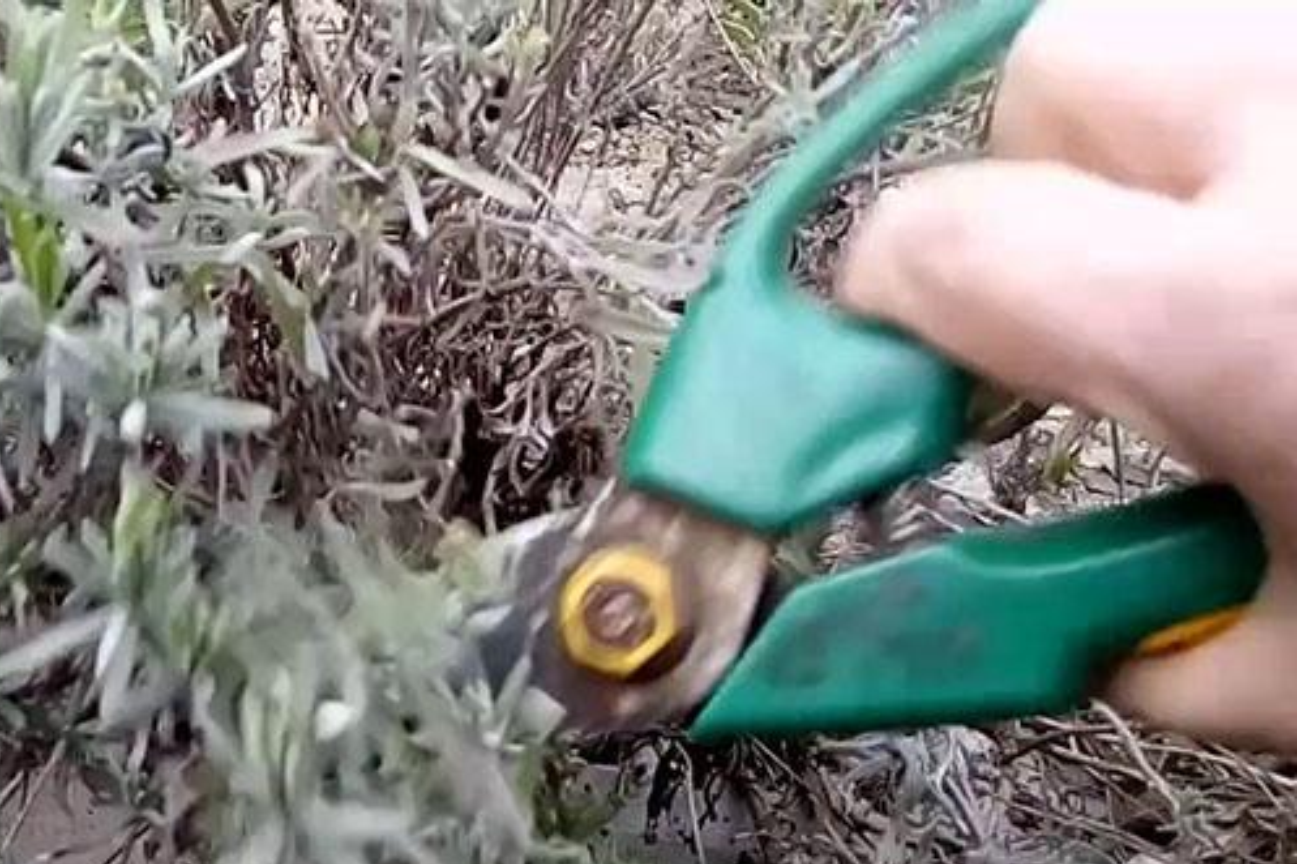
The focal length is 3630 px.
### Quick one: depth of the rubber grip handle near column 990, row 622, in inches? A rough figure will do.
Estimated at 18 inches.

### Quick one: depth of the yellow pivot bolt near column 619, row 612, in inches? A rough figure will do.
Estimated at 18 inches.

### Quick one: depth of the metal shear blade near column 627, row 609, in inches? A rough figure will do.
Estimated at 18 inches.

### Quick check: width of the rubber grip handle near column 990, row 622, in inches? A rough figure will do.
I'd say 1 inch.

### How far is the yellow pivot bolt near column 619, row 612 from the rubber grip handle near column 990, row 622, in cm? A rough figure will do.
I get 5 centimeters.

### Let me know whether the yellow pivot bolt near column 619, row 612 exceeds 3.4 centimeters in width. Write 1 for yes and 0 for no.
0

